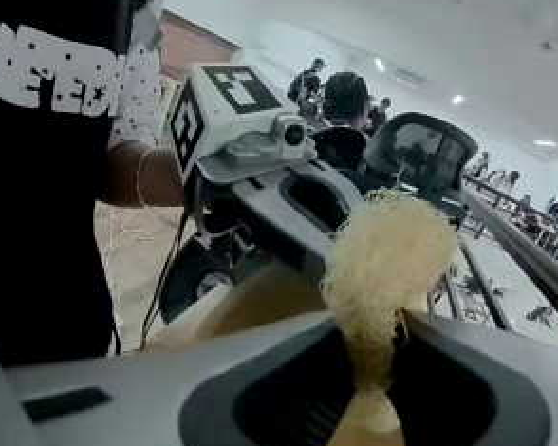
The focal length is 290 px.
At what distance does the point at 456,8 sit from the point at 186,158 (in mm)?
4791

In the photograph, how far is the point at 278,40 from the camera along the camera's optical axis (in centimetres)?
485.8

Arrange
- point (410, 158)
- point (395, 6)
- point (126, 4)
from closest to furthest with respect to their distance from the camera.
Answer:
point (126, 4), point (410, 158), point (395, 6)

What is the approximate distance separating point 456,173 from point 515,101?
4.129 m

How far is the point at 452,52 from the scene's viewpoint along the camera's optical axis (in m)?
3.220

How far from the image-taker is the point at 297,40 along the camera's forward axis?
15.428 ft

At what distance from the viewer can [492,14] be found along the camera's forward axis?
2639mm

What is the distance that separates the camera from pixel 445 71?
11.176ft

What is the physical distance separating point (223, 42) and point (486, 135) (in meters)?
4.902

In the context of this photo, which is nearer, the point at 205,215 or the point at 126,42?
the point at 205,215

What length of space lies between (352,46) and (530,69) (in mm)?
2943

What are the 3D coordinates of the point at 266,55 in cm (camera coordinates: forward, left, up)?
(515.8, 39.6, 321.7)

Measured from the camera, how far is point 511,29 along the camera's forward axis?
258.2cm

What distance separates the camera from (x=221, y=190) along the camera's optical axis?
198 mm

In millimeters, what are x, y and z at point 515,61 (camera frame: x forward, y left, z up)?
(2763, -3320, 2314)

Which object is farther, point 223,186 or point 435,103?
point 435,103

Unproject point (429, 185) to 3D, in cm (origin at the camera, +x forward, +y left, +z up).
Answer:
(63.3, -36.6, 8.7)

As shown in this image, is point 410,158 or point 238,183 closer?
point 238,183

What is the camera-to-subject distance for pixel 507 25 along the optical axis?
2592 mm

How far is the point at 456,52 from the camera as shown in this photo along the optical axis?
3188 millimetres

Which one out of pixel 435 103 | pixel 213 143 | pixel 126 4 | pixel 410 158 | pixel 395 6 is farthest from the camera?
pixel 435 103

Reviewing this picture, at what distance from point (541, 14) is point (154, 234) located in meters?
5.181

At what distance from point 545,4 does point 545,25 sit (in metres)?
0.536
